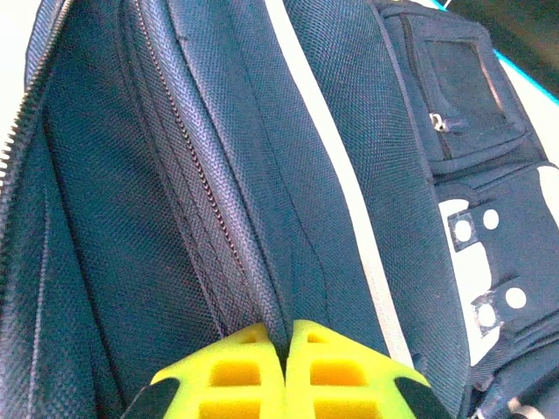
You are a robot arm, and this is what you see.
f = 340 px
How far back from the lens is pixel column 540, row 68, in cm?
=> around 37.3 centimetres
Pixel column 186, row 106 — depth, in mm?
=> around 78 millimetres
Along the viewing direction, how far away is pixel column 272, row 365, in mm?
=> around 67 millimetres
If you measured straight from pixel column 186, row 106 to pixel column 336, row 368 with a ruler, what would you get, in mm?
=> around 67 millimetres
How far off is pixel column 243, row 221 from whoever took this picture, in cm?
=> around 7.9 centimetres
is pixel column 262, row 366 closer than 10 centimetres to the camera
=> yep
